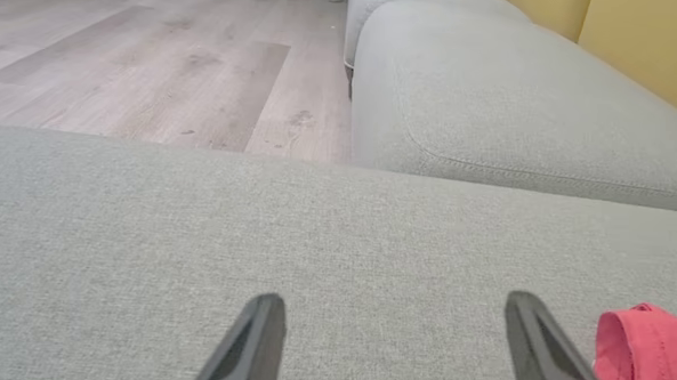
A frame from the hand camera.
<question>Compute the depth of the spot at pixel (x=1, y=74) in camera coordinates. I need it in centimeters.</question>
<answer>~163.5 centimeters</answer>
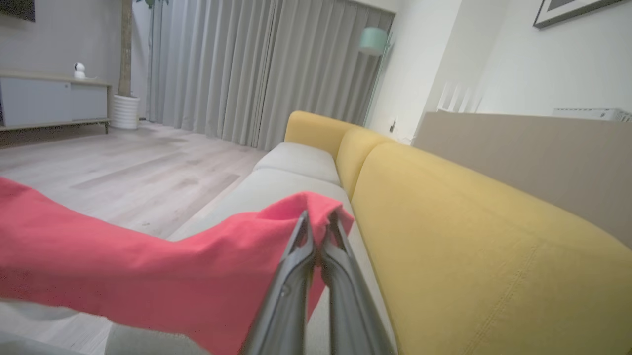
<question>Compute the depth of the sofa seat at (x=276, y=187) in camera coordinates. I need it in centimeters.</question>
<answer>~108.5 centimeters</answer>
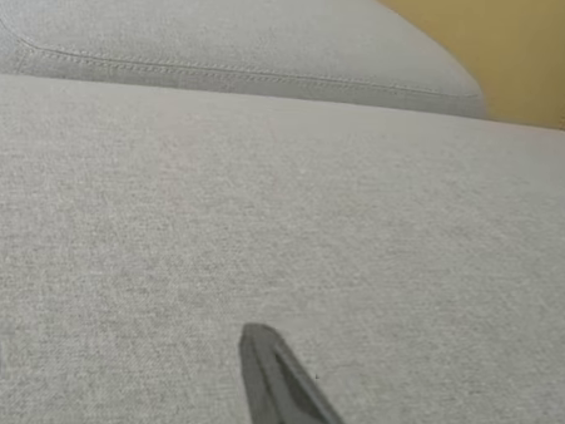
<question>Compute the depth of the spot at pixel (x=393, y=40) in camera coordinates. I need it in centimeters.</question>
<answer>~73.7 centimeters</answer>
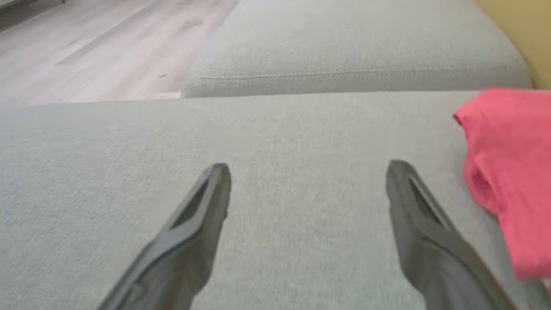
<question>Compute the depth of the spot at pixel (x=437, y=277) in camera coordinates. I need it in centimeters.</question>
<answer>~7.5 centimeters</answer>
